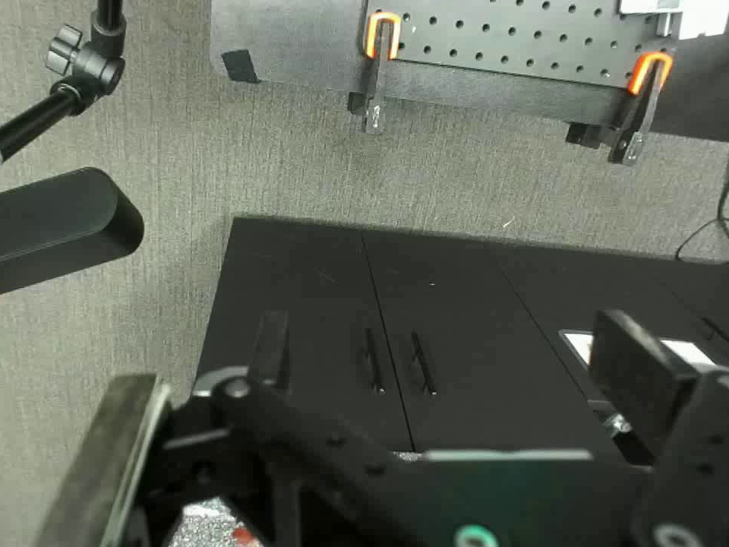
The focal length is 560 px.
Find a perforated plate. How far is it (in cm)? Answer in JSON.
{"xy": [568, 40], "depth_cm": 55.8}
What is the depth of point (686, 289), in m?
1.356
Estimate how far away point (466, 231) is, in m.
1.527
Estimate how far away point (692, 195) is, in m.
1.527
